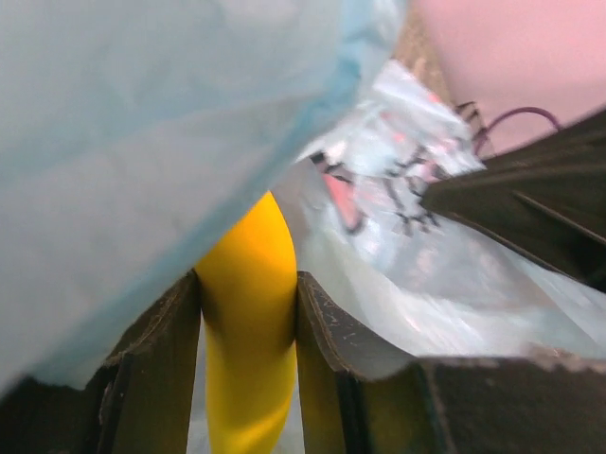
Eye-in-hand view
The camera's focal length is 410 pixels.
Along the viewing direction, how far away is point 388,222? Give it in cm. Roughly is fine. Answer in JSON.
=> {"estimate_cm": 19}
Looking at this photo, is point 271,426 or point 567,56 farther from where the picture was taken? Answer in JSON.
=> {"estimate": "point 567,56"}
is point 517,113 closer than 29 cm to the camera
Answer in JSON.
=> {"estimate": false}
